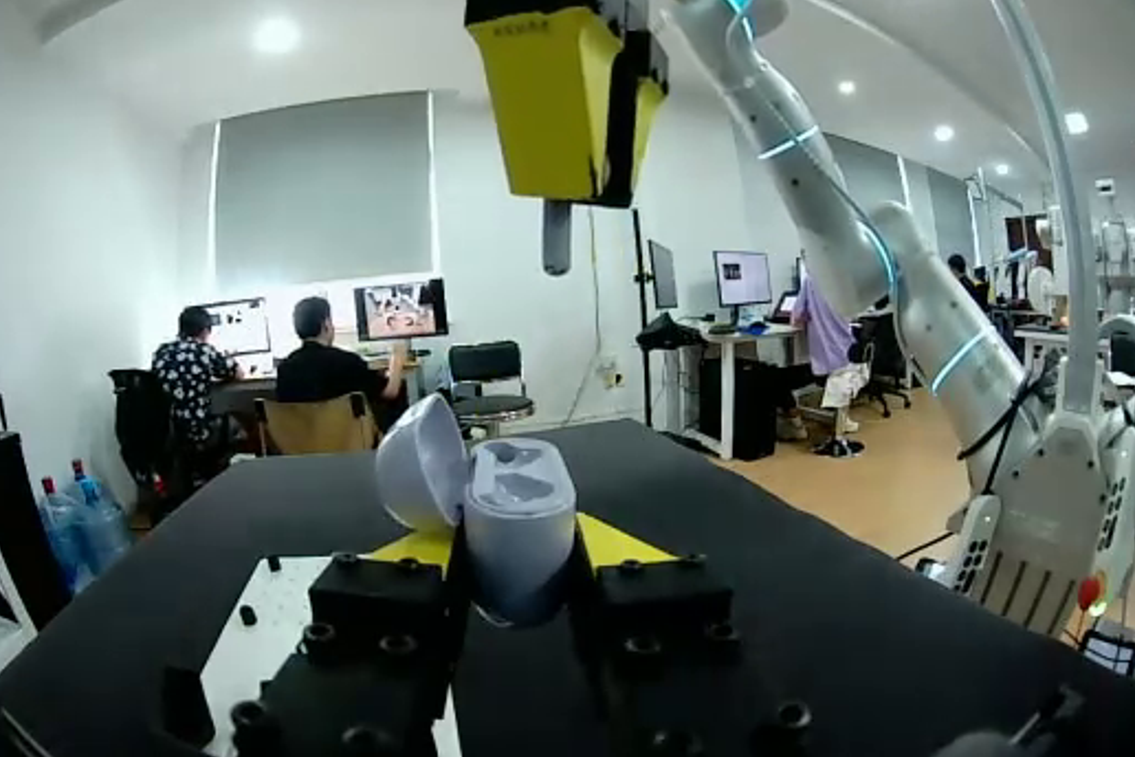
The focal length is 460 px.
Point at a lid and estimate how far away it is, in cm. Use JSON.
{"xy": [520, 472], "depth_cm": 10.5}
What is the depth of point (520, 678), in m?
0.214
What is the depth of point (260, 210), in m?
2.657
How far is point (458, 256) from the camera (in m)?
2.910
